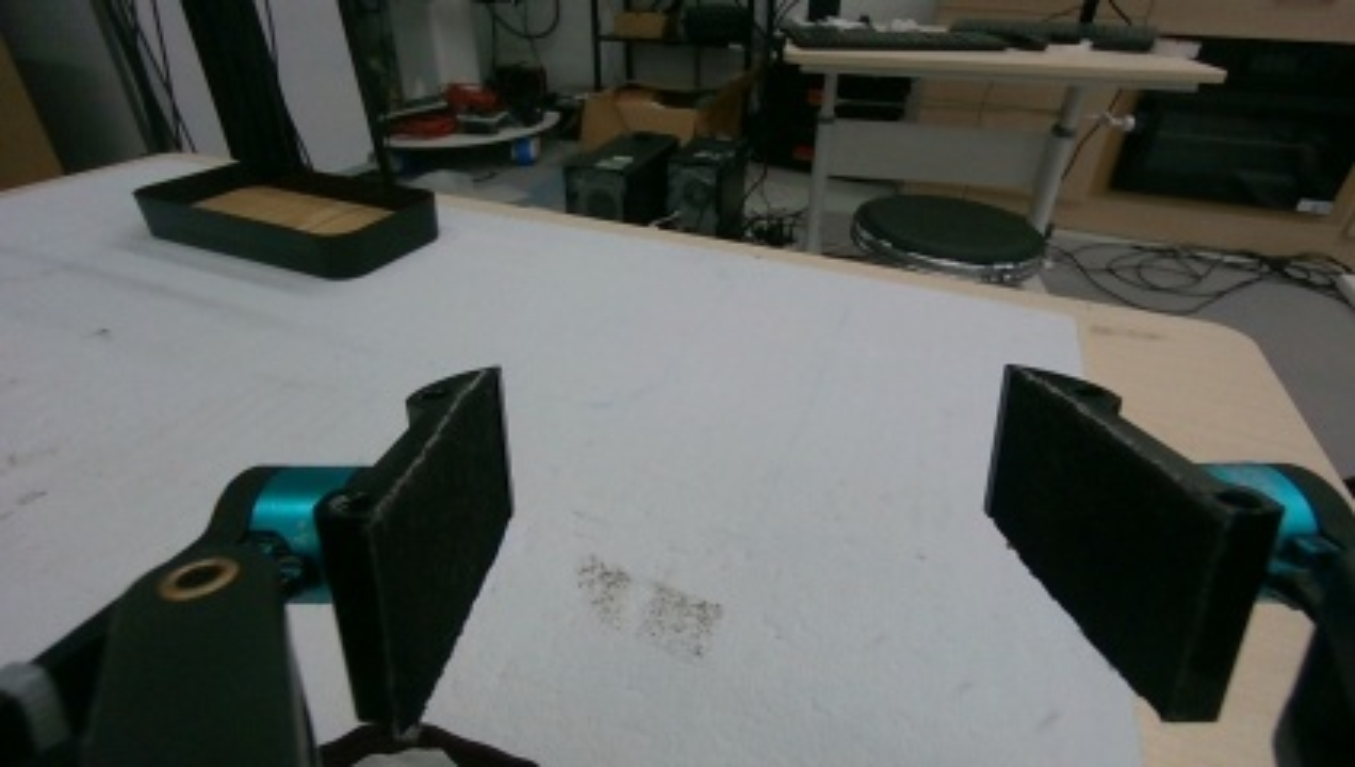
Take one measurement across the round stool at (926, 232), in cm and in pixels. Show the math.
Physical span ≈ 30.5 cm
Edge pixels: (853, 220), (1042, 251)
Span in the image = √((1042 − 853)² + (251 − 220)²) = 192 px
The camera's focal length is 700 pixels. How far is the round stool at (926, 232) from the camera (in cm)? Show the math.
Depth = focal length × physical span / span in the image = 700 × 30.5 / 192 = 111.2 cm
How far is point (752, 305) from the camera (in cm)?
41.2
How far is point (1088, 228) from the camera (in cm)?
234.2
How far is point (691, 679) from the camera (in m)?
0.204
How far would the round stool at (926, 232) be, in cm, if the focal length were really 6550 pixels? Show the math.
Depth = focal length × physical span / span in the image = 6550 × 30.5 / 192 = 1040.5 cm
